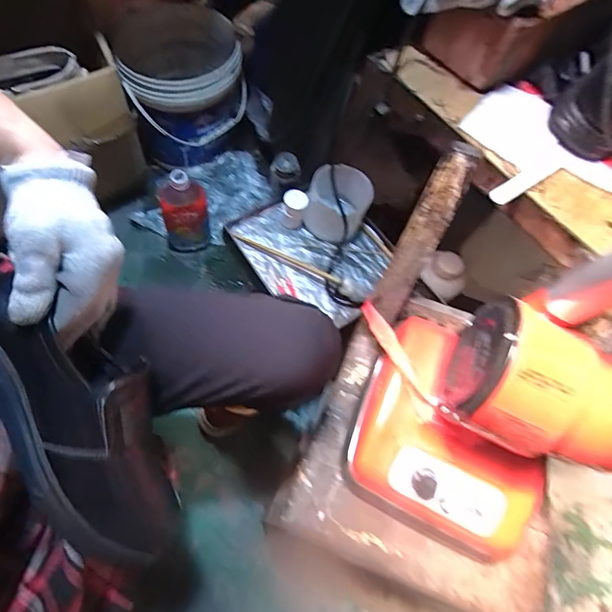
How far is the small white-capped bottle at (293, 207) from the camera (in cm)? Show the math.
Opposite edges: (299, 189), (287, 228)
Physical span ≈ 6.3 cm
Span in pixels = sqrt((299 - 287)^2 + (228 - 189)^2) = 41 px
Focal length ≈ 410 px
Distance from the camera = focal length * physical span / span in pixels = 410 * 6.3 / 41 = 63.0 cm
